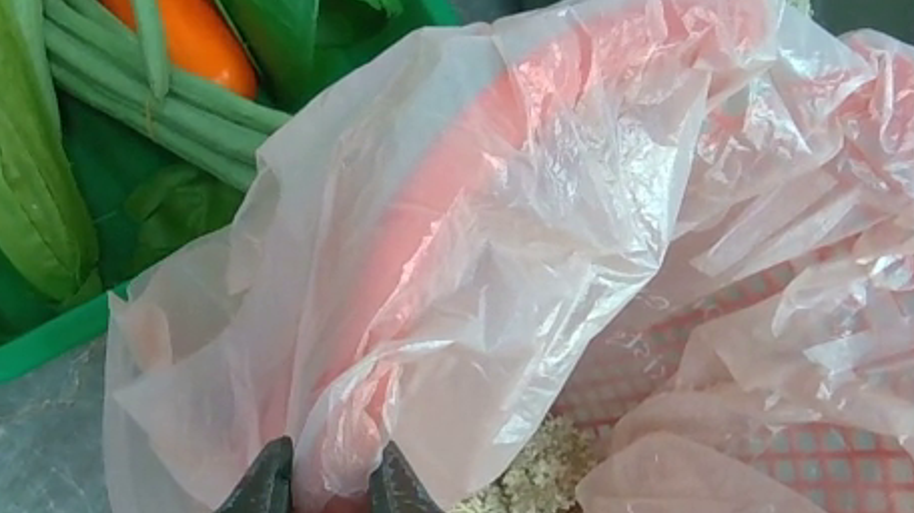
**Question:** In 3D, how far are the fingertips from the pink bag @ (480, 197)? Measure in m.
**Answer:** 0.056 m

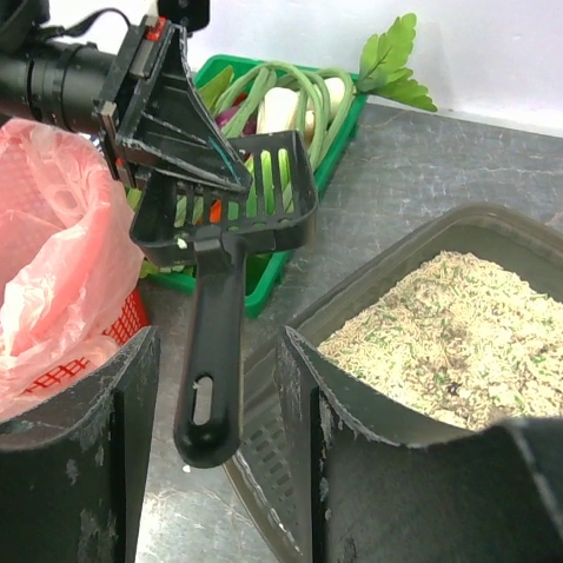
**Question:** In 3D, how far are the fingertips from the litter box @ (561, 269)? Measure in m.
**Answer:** 0.398 m

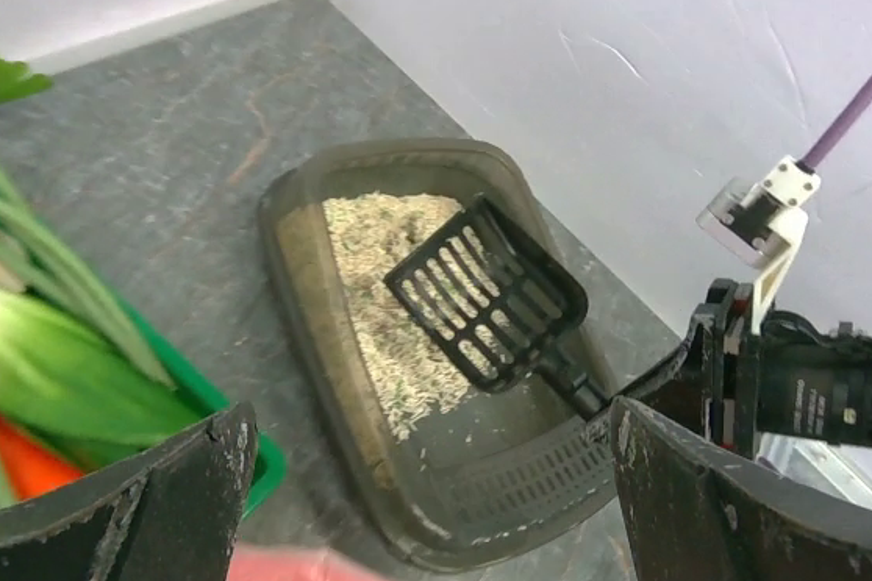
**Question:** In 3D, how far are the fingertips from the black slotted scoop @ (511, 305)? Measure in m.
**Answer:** 0.275 m

